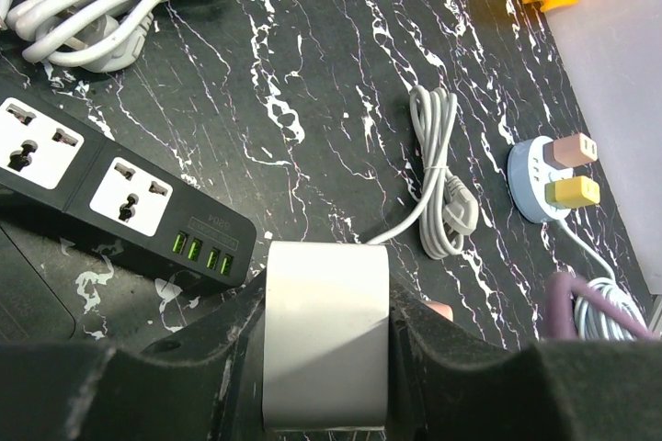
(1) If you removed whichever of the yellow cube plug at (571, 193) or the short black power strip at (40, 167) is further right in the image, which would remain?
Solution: the short black power strip
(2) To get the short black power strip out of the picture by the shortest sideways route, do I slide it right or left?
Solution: left
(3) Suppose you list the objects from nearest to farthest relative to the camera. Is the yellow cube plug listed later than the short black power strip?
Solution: yes
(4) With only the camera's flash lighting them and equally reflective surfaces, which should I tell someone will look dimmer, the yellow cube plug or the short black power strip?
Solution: the yellow cube plug
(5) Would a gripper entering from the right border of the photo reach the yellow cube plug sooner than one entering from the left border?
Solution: yes
